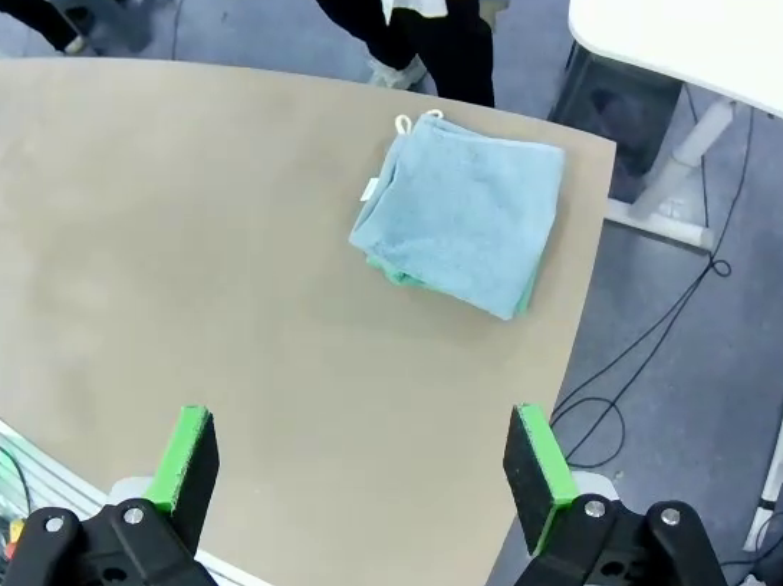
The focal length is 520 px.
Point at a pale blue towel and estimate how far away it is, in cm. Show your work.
Location: (459, 216)
Edges: (380, 176), (547, 239)
Size in pixels = sqrt((547 - 380)**2 + (239 - 176)**2) = 178 px
Real size ~ 18.5 cm
Distance from the camera = focal length * real size / size in pixels = 520 * 18.5 / 178 = 54.0 cm
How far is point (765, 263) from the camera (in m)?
1.19
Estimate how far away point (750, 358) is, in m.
1.17
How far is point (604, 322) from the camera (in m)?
1.31
